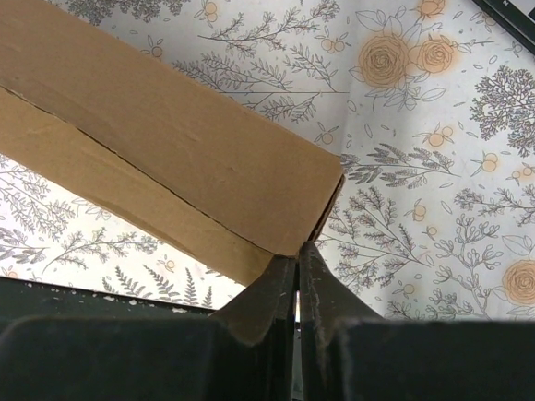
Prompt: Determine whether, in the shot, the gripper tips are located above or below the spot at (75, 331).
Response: above

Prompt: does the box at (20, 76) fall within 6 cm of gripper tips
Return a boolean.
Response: false

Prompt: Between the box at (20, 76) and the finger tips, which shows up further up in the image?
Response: the box at (20, 76)

